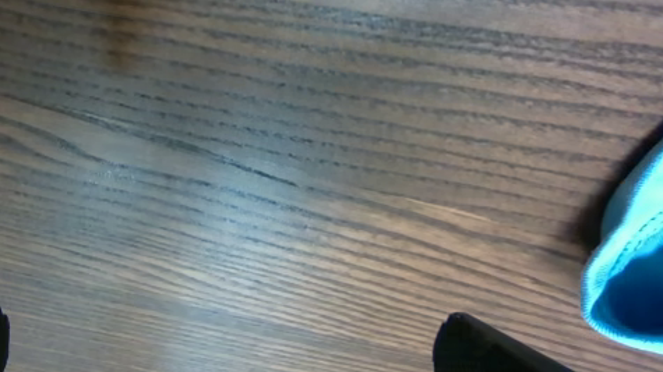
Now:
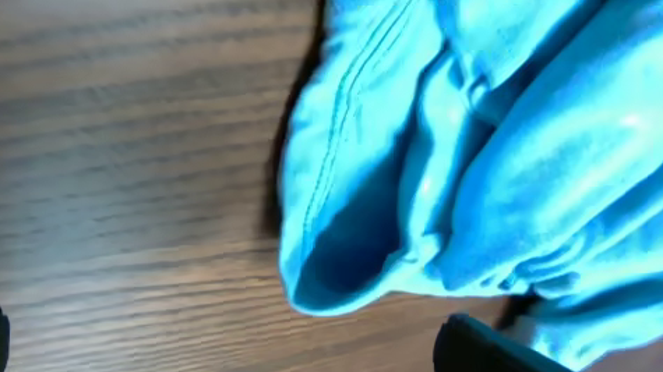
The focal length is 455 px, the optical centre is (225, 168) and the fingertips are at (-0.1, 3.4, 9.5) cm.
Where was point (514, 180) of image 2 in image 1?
out of view
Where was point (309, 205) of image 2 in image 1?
[644, 225]
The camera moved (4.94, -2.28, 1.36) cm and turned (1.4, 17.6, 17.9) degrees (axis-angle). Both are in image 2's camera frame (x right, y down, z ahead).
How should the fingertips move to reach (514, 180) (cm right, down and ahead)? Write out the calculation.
Same point in image 1: out of view, so can't triangulate
Depth ~ 15.7 cm
Right of the camera = (x - centre x) * depth / focal length = (514 - 225) * 15.7 / 455 = 10.0 cm
Down from the camera = (y - centre y) * depth / focal length = (180 - 168) * 15.7 / 455 = 0.4 cm
From the fingertips = (right, down, depth) - fingertips = (10.0, 0.4, 15.7) - (-0.1, 3.4, 9.5) = (10.1, -3.0, 6.2) cm
Between the fingers? no
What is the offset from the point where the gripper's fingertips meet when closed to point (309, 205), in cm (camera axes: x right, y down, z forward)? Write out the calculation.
Same point in image 1: (644, 225)
Lens distortion: small
With the camera's turn undone = (644, 225) rotated by (-1.4, -17.6, -17.9) degrees = (438, 137)
Parallax in x = 438 - 309 = 129 px
Pixels from centre = 438 - 225 = 213 px
Depth = (focal length * move right - pixels from centre * move ahead) / parallax = (455 * 4.94 - 213 * 1.36) / 129 = (2247.7 - 289.68) / 129 = 1958.02 / 129 = 15.2 cm
Right of the camera = (x - centre x) * depth / focal length = (309 - 225) * 15.2 / 455 = 2.8 cm
Down from the camera = (y - centre y) * depth / focal length = (205 - 168) * 15.2 / 455 = 1.2 cm
From the fingertips = (right, down, depth) - fingertips = (2.8, 1.2, 15.2) - (-0.1, 3.4, 9.5) = (2.9, -2.2, 5.7) cm
Between the fingers? no
